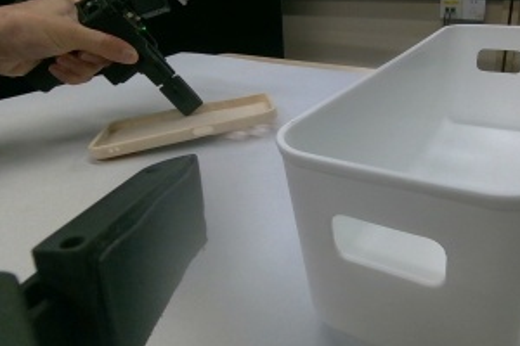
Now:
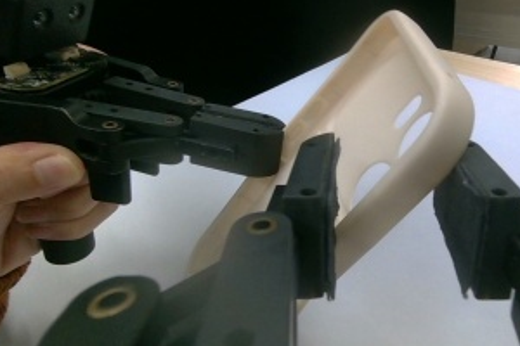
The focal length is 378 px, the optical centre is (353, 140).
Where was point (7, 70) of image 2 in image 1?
out of view
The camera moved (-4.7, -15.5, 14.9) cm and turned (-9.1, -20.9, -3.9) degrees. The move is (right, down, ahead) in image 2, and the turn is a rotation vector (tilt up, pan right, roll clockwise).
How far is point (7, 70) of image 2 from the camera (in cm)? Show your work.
Same point in image 1: out of view, so can't triangulate
Estimated depth: about 14.7 cm
